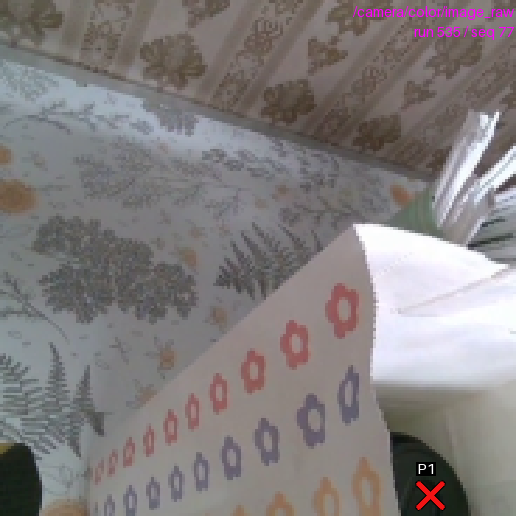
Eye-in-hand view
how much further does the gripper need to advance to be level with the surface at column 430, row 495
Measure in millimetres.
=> Roughly 143 millimetres.
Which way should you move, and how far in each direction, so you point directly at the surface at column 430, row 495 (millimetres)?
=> Right 84 millimetres; down 172 millimetres.
